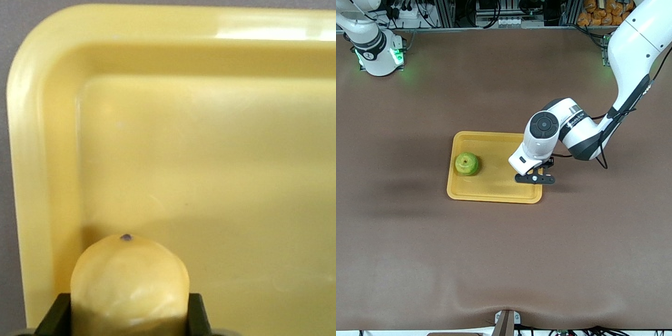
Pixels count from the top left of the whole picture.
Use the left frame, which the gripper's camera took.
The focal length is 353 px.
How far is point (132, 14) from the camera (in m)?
0.141
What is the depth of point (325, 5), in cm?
17.0
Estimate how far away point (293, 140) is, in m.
0.183
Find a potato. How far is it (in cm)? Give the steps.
Position in the image: (128, 292)
Edge pixels: (72, 317), (185, 331)
Span in the image = √((185 - 72)² + (331 - 317)²) = 114 px
Actual span ≈ 4.4 cm
Distance = focal length × actual span / span in the image = 353 × 4.4 / 114 = 13.6 cm
